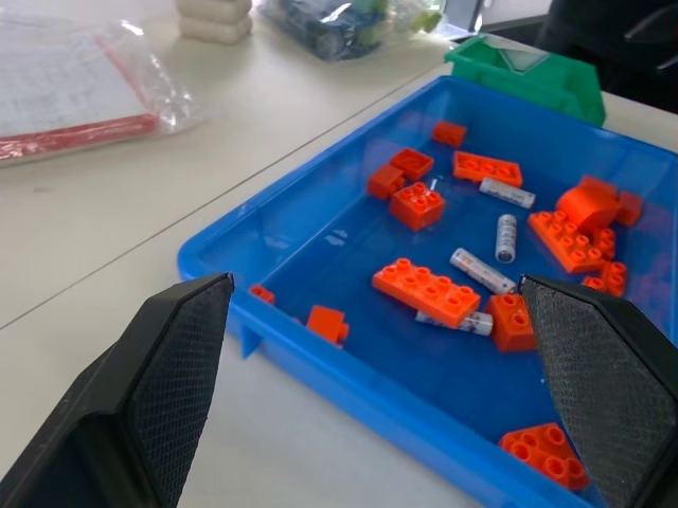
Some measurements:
### Of pixel <661, 460> and pixel <362, 259>, which has the smaller depth?
The closer one is pixel <661, 460>.

### What is the distance between the camera and pixel <180, 459>?
I'd say 6.9 centimeters.

### Can you see whether pixel <659, 354> or pixel <394, 270> is farther from the camera?
Farther: pixel <394, 270>

### For this image, determine the depth of pixel <436, 83>.
Pixel <436, 83> sits about 39.3 centimeters away.

